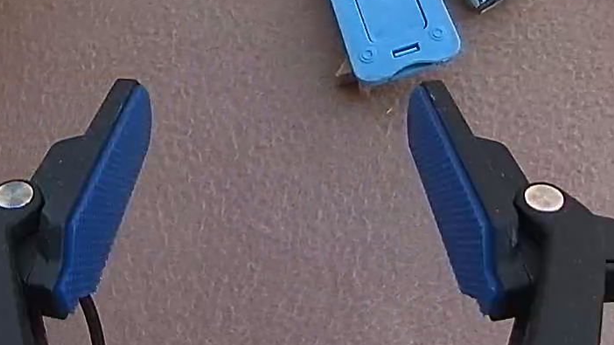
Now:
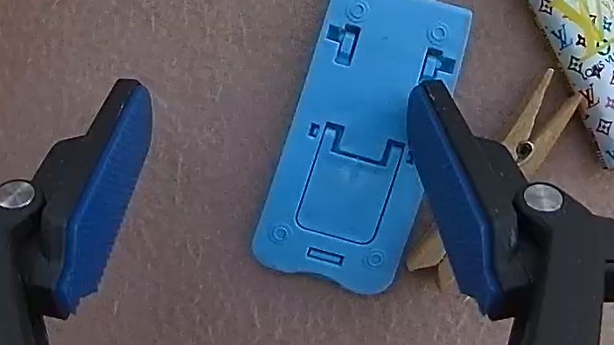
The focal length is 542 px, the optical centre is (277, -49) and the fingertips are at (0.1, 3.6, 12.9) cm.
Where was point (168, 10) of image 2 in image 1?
out of view
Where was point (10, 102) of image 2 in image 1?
[50, 14]
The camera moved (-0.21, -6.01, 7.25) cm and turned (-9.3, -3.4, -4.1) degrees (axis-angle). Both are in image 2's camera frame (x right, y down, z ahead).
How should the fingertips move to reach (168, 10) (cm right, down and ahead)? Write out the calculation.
Match in image 1: out of view, so can't triangulate
Depth: about 14.8 cm
Right of the camera = (x - centre x) * depth / focal length = (168 - 277) * 14.8 / 542 = -3.0 cm
Down from the camera = (y - centre y) * depth / focal length = (10 - (-49)) * 14.8 / 542 = 1.6 cm
From the fingertips = (right, down, depth) - fingertips = (-3.0, 1.6, 14.8) - (0.1, 3.6, 12.9) = (-3.1, -2.0, 1.9) cm
Between the fingers? no
